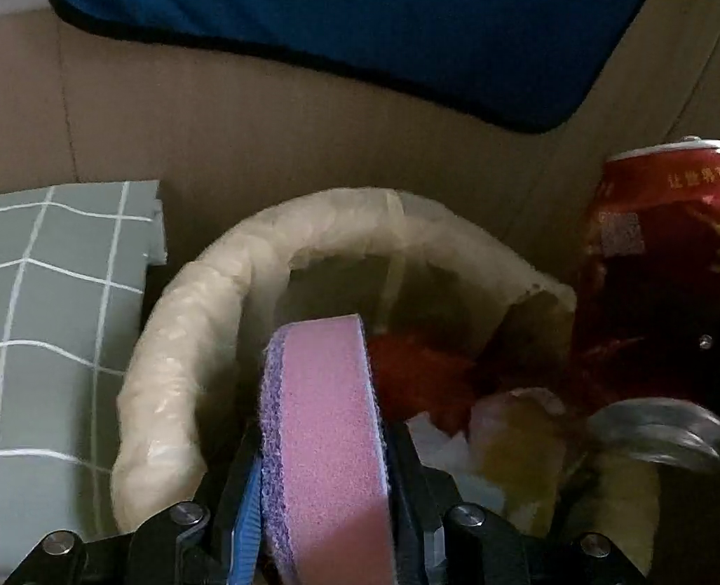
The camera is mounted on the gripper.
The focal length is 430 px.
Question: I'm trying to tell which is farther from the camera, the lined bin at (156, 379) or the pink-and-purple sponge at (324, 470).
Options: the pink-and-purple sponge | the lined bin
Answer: the lined bin

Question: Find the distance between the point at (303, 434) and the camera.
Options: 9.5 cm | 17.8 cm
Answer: 9.5 cm

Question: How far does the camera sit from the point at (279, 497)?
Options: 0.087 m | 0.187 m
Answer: 0.087 m

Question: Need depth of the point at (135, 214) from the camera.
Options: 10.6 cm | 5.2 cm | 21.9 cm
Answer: 21.9 cm

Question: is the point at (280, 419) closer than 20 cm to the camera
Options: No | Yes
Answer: Yes

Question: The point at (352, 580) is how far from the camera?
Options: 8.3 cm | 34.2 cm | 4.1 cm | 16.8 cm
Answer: 8.3 cm

